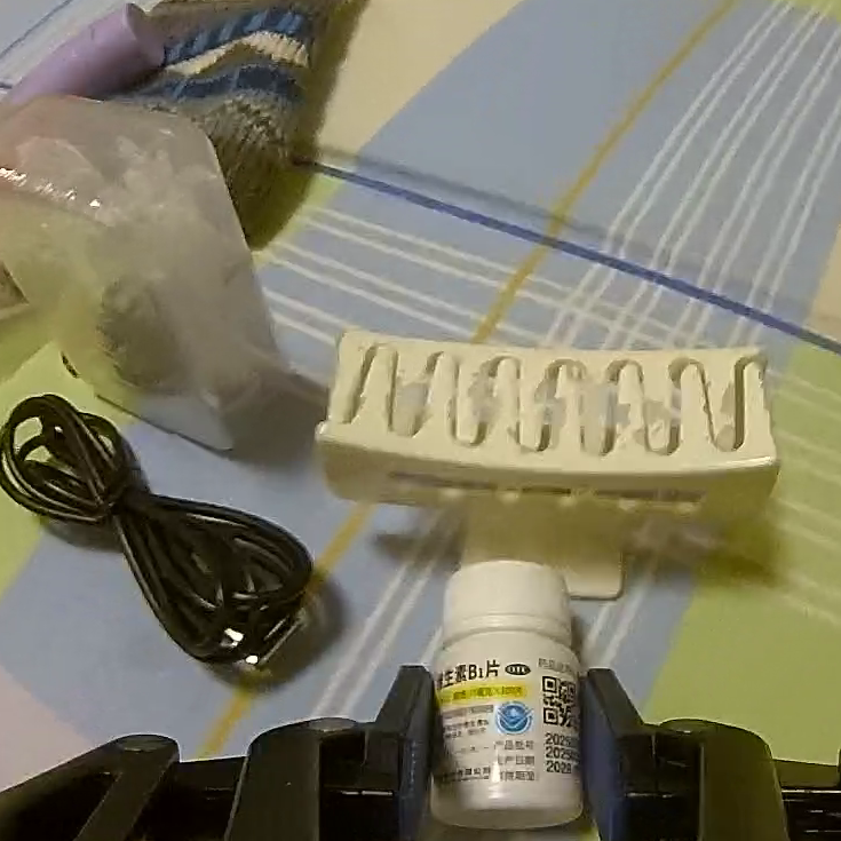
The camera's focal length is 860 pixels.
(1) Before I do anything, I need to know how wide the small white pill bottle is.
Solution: Around 0.9 in
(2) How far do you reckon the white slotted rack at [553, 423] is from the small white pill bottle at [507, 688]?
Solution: Around 2.0 in
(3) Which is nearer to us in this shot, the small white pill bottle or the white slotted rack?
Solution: The small white pill bottle
